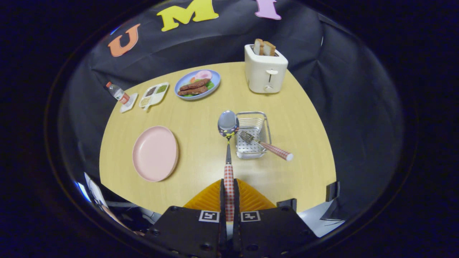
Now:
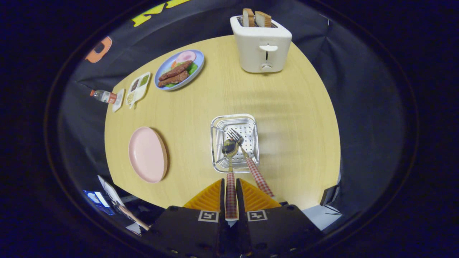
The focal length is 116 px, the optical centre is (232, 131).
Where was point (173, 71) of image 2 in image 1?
[194, 84]
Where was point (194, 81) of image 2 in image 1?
[211, 95]
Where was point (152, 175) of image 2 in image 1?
[154, 174]
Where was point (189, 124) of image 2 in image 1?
[204, 128]
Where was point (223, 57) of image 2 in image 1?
[234, 80]
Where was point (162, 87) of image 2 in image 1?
[181, 96]
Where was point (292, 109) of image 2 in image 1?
[288, 119]
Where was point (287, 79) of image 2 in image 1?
[283, 98]
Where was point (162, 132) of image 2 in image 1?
[176, 134]
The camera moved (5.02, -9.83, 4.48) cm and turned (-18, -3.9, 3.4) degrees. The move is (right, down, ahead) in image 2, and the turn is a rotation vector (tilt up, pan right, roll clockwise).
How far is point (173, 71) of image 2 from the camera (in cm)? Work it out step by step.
In image 1: (194, 84)
Lens distortion: too large to triangulate
Depth ≈ 29.3 cm
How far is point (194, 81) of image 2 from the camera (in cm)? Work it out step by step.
In image 1: (211, 95)
Lens distortion: too large to triangulate
Depth ≈ 32.2 cm
